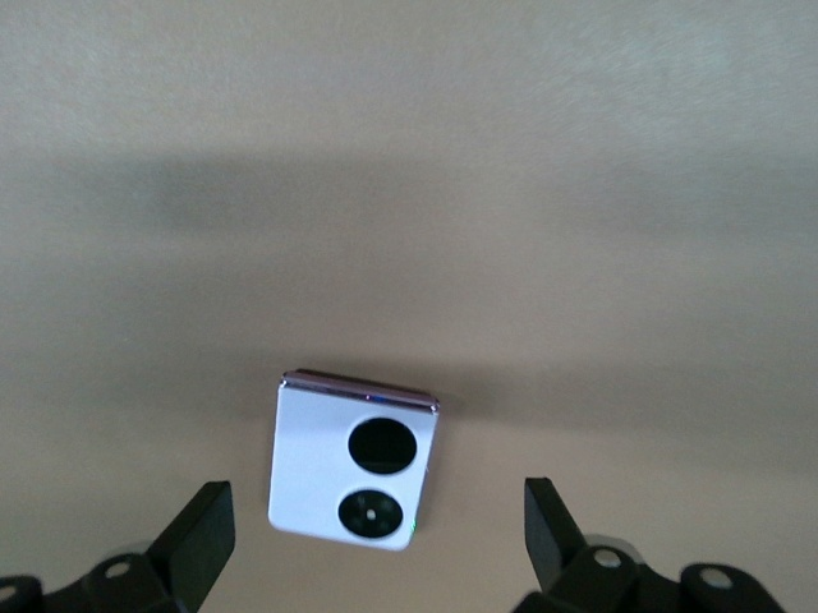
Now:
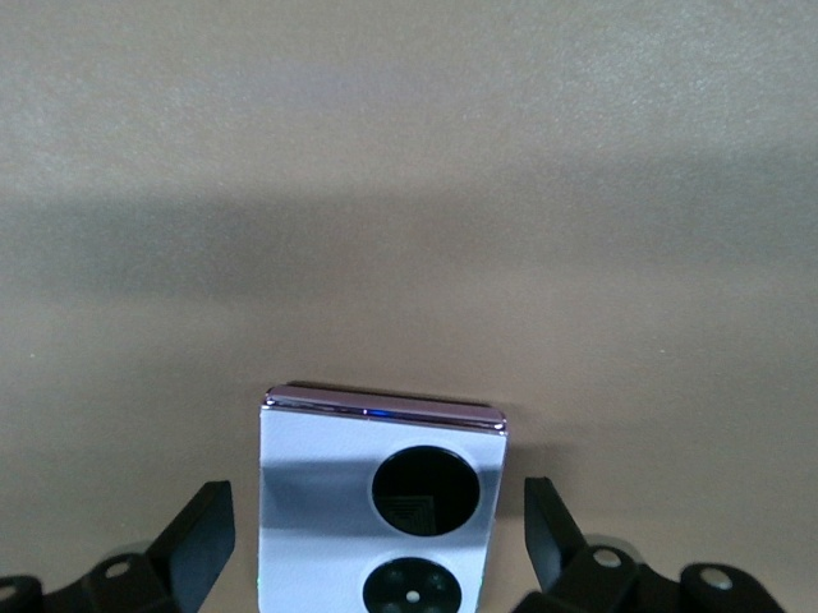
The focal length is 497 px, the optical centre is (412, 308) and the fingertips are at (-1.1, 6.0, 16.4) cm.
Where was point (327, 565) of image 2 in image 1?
[316, 492]
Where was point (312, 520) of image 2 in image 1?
[308, 462]
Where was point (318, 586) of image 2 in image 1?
[309, 506]
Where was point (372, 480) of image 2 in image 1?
[348, 437]
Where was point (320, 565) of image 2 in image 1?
[311, 491]
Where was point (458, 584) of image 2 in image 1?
[400, 507]
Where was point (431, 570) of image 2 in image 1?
[383, 497]
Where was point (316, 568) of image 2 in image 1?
[308, 494]
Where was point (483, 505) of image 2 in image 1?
[419, 457]
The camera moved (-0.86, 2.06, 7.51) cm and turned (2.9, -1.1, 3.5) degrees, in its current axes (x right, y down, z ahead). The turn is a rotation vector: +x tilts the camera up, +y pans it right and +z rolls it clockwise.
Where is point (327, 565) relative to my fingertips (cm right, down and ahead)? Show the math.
Same point in image 1: (316, 492)
Lens distortion: small
With the camera's turn undone = (316, 492) rotated by (-2.9, 1.1, -3.5) degrees = (336, 526)
Shift in y = 526 - 565 = -39 px
Pixels from centre = 526 - 308 = 218 px
Depth = (focal length * move down - pixels from centre * move ahead) / shift = (497 * 2.06 - 218 * 7.51) / (-39) = (1023.82 - 1637.18) / (-39) = -613.36 / (-39) = 15.7 cm
Right of the camera = (x - centre x) * depth / focal length = (327 - 412) * 15.7 / 497 = -2.7 cm
Down from the camera = (y - centre y) * depth / focal length = (565 - 308) * 15.7 / 497 = 8.1 cm
From the fingertips = (right, down, depth) - fingertips = (-2.7, 8.1, 15.7) - (-1.1, 6.0, 16.4) = (-1.6, 2.1, -0.7) cm
Between the fingers? no
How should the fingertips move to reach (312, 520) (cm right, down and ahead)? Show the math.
Same point in image 1: (308, 462)
Lens distortion: small
With the camera's turn undone = (308, 462) rotated by (-2.9, 1.1, -3.5) degrees = (327, 495)
Shift in y = 495 - 520 = -25 px
Pixels from centre = 495 - 308 = 187 px
Depth = (focal length * move down - pixels from centre * move ahead) / shift = (497 * 2.06 - 187 * 7.51) / (-25) = (1023.82 - 1404.37) / (-25) = -380.55 / (-25) = 15.2 cm
Right of the camera = (x - centre x) * depth / focal length = (312 - 412) * 15.2 / 497 = -3.1 cm
Down from the camera = (y - centre y) * depth / focal length = (520 - 308) * 15.2 / 497 = 6.5 cm
From the fingertips = (right, down, depth) - fingertips = (-3.1, 6.5, 15.2) - (-1.1, 6.0, 16.4) = (-2.0, 0.5, -1.2) cm
Between the fingers? maybe
